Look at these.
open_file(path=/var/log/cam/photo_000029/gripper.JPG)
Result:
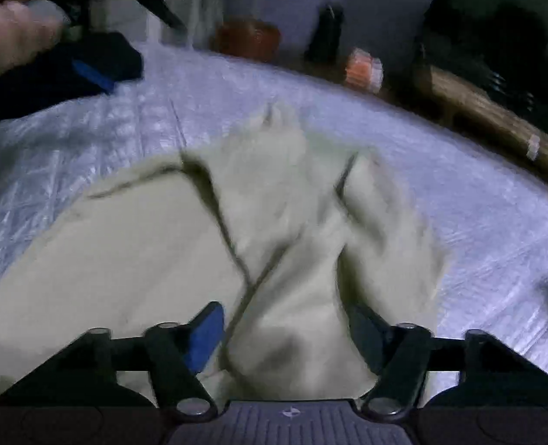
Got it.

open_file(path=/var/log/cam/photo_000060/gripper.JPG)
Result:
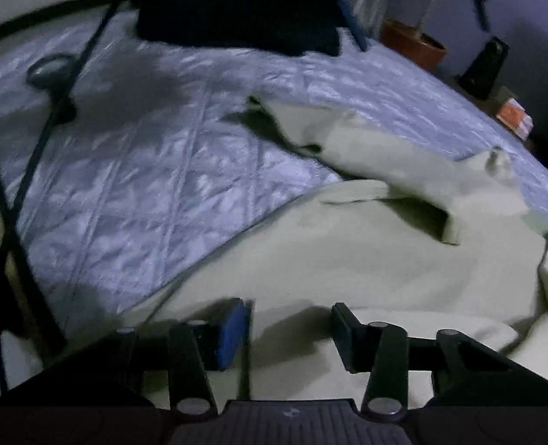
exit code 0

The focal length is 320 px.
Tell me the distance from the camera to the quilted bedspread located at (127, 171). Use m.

0.221 m

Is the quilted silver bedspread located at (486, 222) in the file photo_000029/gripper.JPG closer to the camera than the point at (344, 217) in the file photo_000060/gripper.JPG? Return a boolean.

false

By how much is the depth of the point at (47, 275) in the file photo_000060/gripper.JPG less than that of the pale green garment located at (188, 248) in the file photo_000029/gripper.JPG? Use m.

0.108 m

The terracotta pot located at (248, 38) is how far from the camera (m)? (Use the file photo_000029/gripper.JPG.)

0.991 m

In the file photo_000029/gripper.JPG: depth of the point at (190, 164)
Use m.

0.336 m

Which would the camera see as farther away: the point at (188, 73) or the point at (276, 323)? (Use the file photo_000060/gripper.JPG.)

the point at (188, 73)

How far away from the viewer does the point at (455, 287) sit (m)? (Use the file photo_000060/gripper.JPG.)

0.213 m

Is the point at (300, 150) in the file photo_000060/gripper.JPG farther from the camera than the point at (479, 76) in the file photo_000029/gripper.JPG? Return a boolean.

false

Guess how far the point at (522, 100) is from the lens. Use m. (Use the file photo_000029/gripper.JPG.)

0.870 m

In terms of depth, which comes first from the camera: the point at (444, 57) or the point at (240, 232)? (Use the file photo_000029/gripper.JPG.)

the point at (240, 232)

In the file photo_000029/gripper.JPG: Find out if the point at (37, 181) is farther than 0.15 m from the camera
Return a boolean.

true

